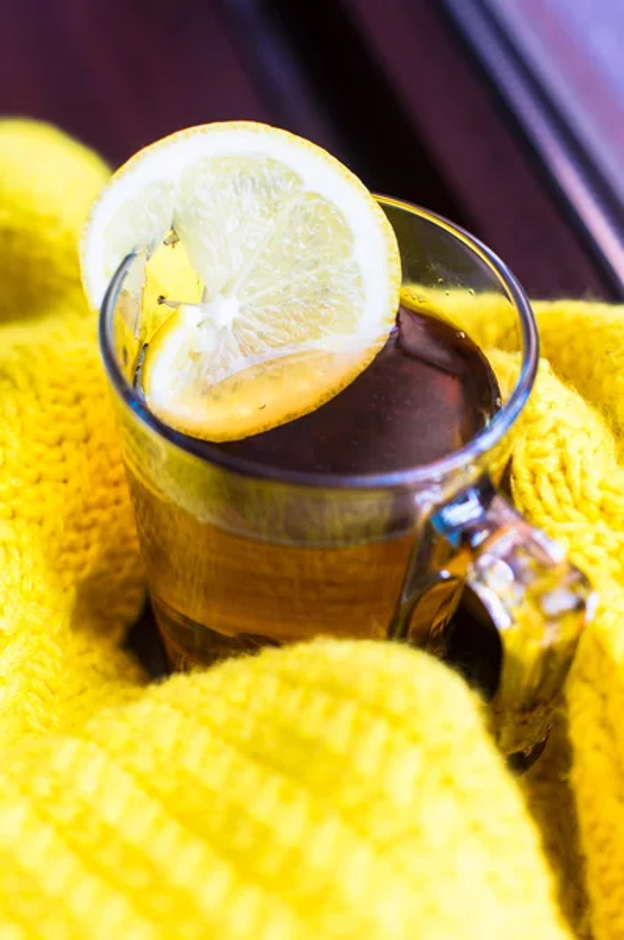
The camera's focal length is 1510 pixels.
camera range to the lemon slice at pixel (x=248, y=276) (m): 0.313
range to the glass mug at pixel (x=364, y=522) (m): 0.279
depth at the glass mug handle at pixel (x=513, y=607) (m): 0.271
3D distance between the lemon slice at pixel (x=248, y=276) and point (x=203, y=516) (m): 0.054
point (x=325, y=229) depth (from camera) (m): 0.307
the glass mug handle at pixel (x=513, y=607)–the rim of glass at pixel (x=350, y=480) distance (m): 0.037
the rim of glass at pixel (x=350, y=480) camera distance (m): 0.267
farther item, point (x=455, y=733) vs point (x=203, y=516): point (x=203, y=516)
